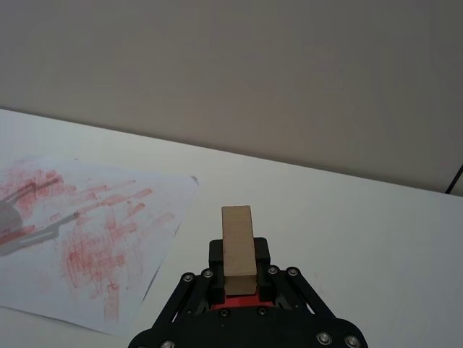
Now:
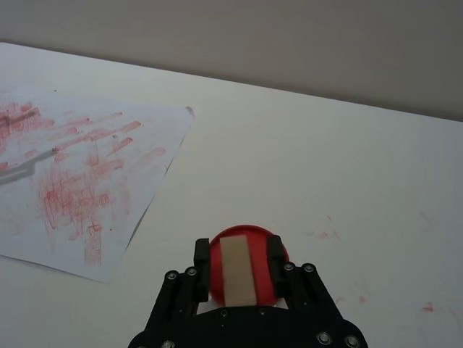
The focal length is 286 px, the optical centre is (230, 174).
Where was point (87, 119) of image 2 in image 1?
[104, 186]
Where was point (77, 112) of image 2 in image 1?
[96, 179]
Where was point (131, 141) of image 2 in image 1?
[143, 206]
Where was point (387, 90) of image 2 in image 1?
[360, 164]
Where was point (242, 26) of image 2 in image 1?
[239, 111]
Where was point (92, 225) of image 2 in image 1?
[111, 284]
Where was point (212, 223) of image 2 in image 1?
hidden
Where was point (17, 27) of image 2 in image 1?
[45, 102]
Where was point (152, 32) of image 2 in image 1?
[163, 112]
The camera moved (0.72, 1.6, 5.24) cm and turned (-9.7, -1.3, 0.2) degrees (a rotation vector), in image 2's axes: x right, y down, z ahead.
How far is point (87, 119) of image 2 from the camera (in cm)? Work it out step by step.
In image 1: (104, 186)
Lens distortion: small
Without the rotation = (104, 186) rotated by (9.7, 1.3, -0.2) degrees = (111, 138)
Parallax in x = 111 - 87 = 24 px
Pixels from centre = 111 - 230 = -119 px
Depth = (focal length * move right - pixels from centre * move ahead) / parallax = (286 * 0.72 - (-119) * 5.24) / 24 = (205.92 - (-623.56)) / 24 = 829.48 / 24 = 34.6 cm
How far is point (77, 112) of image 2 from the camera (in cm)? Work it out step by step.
In image 1: (96, 179)
Lens distortion: small
Without the rotation = (96, 179) rotated by (9.7, 1.3, -0.2) degrees = (102, 131)
Parallax in x = 102 - 77 = 25 px
Pixels from centre = 102 - 230 = -128 px
Depth = (focal length * move right - pixels from centre * move ahead) / parallax = (286 * 0.72 - (-128) * 5.24) / 25 = (205.92 - (-670.72)) / 25 = 876.64 / 25 = 35.1 cm
